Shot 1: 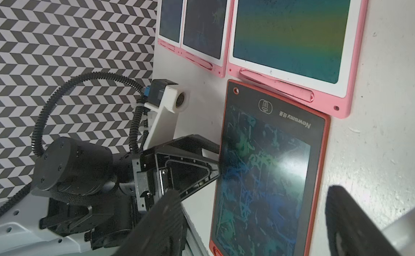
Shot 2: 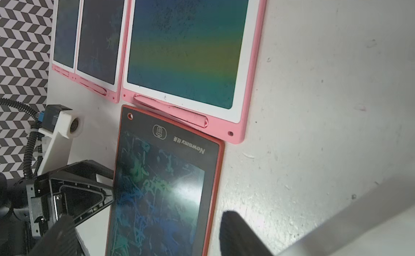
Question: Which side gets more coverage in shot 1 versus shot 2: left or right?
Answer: Left

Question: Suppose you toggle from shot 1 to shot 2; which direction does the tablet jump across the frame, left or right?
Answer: Left

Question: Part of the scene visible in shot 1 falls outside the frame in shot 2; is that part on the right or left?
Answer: Left

